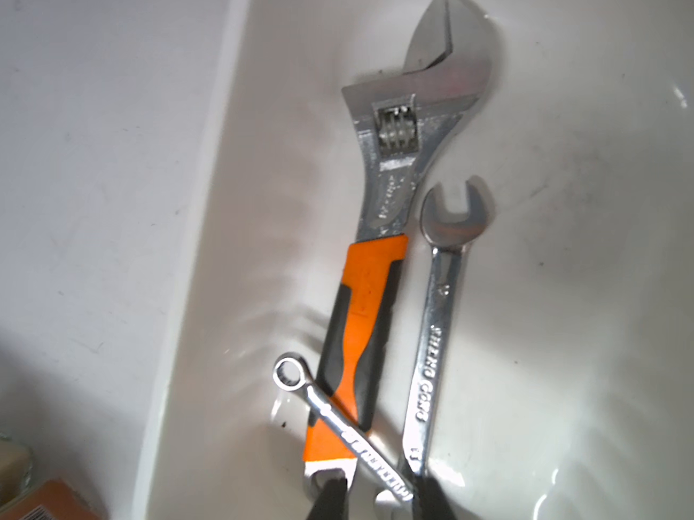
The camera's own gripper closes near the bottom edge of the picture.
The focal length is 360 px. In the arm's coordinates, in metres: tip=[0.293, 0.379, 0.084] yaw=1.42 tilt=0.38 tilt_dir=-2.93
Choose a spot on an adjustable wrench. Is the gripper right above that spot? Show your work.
Adjustable wrench: pixel (371, 307)
Spot straight below the gripper: (398, 397)
Offset right in the picture ≈ -0.010 m
Offset up in the picture ≈ 0.039 m
Picture right, in the arm's axes = (cos(yaw), sin(yaw)) = (cos(1.42), sin(1.42)) = (0.150, 0.989)
Picture up, in the arm's axes = (-sin(yaw), cos(yaw)) = (-0.989, 0.150)
Move = offset right · picture right + offset up · picture up = -0.010 · (0.150, 0.989) + 0.039 · (-0.989, 0.150) = (-0.040, -0.004) m
New position = tip + move = (0.293, 0.379) + (-0.040, -0.004) = (0.253, 0.375) m
Length of the move = √((-0.040)² + (-0.004)²) = 0.040 m
Lined up (within 0.02 m)? 0.040 ≥ 0.02, so no
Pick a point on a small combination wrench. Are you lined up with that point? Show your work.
Small combination wrench: pixel (339, 422)
Spot straight below the gripper: (398, 397)
Offset right in the picture ≈ -0.022 m
Offset up in the picture ≈ -0.005 m
Picture right, in the arm's axes = (cos(yaw), sin(yaw)) = (cos(1.42), sin(1.42)) = (0.150, 0.989)
Picture up, in the arm's axes = (-sin(yaw), cos(yaw)) = (-0.989, 0.150)
Move = offset right · picture right + offset up · picture up = -0.022 · (0.150, 0.989) + (-0.005) · (-0.989, 0.150) = (0.002, -0.023) m
New position = tip + move = (0.293, 0.379) + (0.002, -0.023) = (0.295, 0.356) m
Length of the move = √(0.002² + (-0.023)²) = 0.023 m
Lined up (within 0.02 m)? 0.023 ≥ 0.02, so no
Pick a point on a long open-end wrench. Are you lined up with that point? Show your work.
Long open-end wrench: pixel (439, 307)
Spot straight below the gripper: (398, 397)
Offset right in the picture ≈ 0.017 m
Offset up in the picture ≈ 0.039 m
Picture right, in the arm's axes = (cos(yaw), sin(yaw)) = (cos(1.42), sin(1.42)) = (0.150, 0.989)
Picture up, in the arm's axes = (-sin(yaw), cos(yaw)) = (-0.989, 0.150)
Move = offset right · picture right + offset up · picture up = 0.017 · (0.150, 0.989) + 0.039 · (-0.989, 0.150) = (-0.036, 0.023) m
New position = tip + move = (0.293, 0.379) + (-0.036, 0.023) = (0.257, 0.402) m
Length of the move = √((-0.036)² + 0.023²) = 0.043 m
Lined up (within 0.02 m)? 0.043 ≥ 0.02, so no
